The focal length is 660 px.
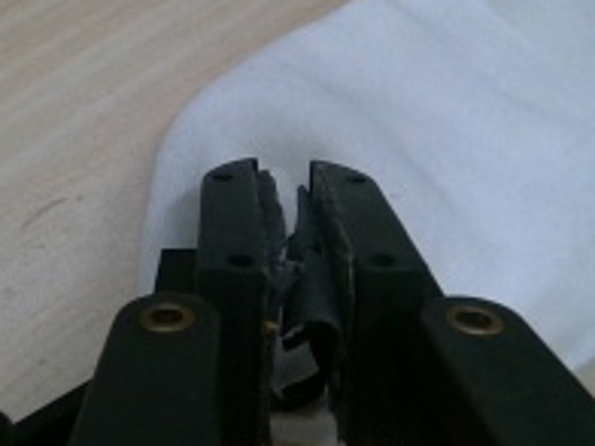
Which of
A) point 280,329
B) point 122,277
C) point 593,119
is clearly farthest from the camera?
point 593,119

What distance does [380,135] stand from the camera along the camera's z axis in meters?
0.12

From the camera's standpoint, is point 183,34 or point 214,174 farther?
point 183,34

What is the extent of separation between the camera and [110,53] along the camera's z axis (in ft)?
0.44

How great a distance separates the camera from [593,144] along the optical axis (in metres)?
0.13

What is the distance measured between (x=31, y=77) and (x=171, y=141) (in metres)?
0.04

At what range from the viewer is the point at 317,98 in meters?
0.12

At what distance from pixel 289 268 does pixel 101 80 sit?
6.9cm

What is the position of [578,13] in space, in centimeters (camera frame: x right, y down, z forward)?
(6.5, -4.9, 15.9)

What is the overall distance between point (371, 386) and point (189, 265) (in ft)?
0.09

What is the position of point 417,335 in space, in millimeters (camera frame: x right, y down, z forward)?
(12, 12, 72)

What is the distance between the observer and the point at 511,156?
124 millimetres

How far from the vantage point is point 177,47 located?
0.14 m

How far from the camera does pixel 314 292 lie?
83 mm

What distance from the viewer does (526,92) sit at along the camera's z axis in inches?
5.40

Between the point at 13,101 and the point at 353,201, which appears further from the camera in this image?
the point at 13,101

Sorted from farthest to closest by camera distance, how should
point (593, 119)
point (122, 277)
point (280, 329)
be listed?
1. point (593, 119)
2. point (122, 277)
3. point (280, 329)

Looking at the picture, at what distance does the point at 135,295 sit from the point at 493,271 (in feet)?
0.19

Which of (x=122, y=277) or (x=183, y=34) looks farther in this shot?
(x=183, y=34)

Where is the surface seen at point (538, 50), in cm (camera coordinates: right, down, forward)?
(5.2, -3.8, 14.8)

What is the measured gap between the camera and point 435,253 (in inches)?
4.12

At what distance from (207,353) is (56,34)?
9.6cm
